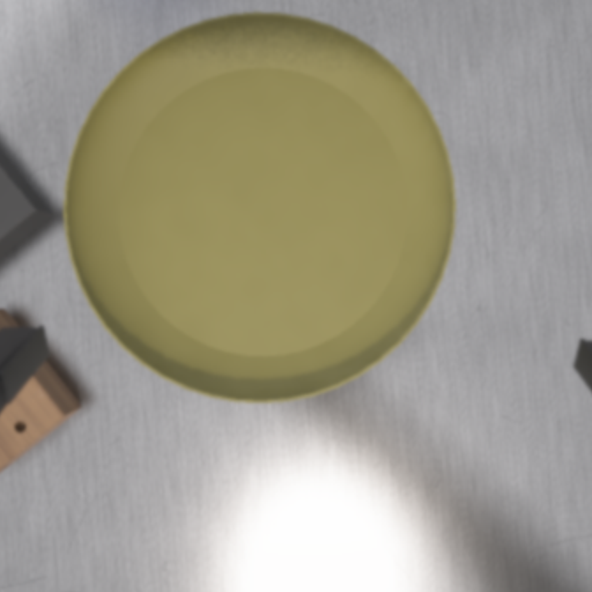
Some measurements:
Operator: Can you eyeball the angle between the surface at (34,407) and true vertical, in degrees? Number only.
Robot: 90
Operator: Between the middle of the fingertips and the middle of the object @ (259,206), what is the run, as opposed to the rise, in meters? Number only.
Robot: 0.05
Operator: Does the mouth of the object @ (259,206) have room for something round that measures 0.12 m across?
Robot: yes
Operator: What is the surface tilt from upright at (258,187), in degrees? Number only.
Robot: 90
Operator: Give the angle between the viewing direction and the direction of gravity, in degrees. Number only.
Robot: 2
